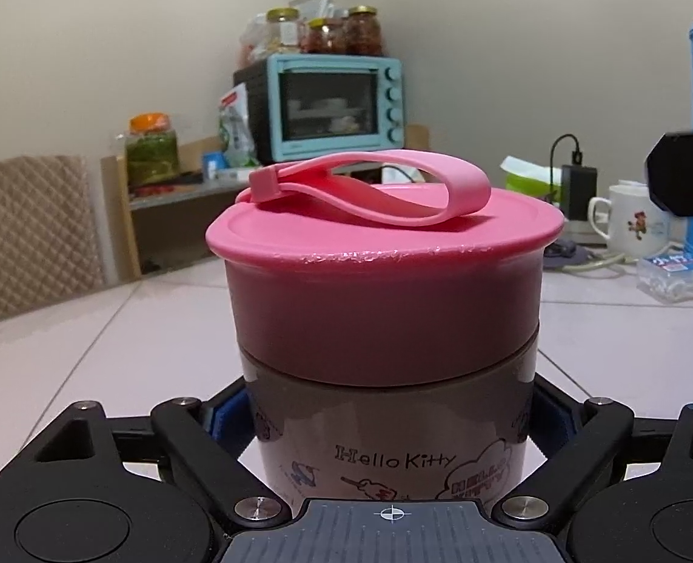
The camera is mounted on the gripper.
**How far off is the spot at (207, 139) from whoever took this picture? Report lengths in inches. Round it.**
50 in.

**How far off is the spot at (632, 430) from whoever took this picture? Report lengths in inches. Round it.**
3 in.

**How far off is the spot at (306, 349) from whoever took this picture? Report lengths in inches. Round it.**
3 in.

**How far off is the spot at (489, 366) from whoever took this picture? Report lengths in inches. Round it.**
4 in.

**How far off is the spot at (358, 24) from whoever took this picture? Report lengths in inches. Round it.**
48 in.

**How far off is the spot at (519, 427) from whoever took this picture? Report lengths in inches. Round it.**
4 in.

